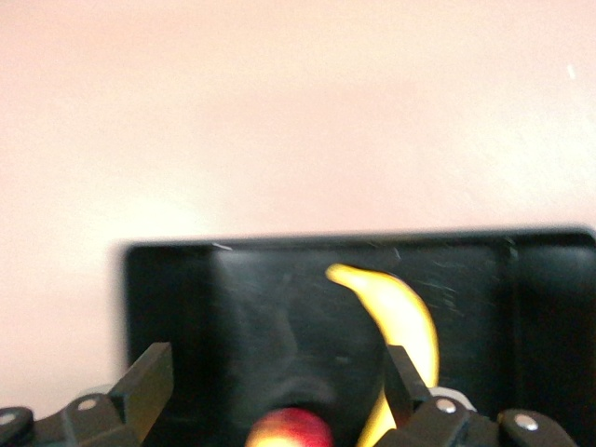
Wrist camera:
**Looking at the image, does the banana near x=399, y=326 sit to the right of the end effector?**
Yes

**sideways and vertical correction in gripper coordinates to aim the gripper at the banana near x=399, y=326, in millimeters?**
93 right, then 33 down

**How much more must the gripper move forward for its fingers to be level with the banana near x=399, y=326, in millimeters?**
137

